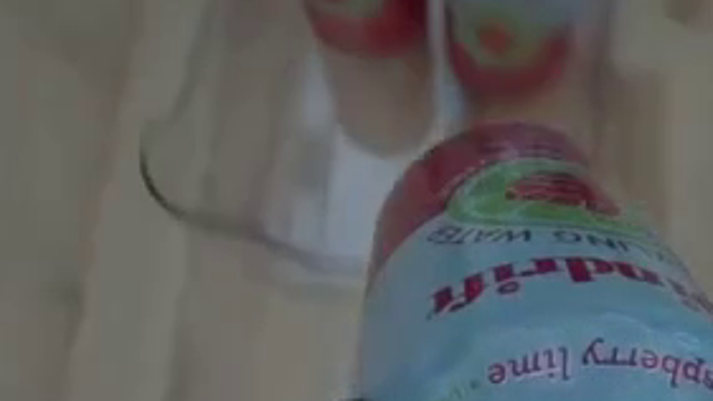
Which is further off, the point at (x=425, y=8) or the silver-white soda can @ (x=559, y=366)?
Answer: the point at (x=425, y=8)
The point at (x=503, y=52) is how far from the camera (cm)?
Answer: 37.9 cm
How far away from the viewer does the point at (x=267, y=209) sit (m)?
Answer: 0.420 m
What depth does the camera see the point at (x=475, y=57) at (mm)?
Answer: 393 mm
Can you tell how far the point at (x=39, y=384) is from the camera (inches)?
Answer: 15.7 in
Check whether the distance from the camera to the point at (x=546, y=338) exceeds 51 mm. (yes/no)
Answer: yes
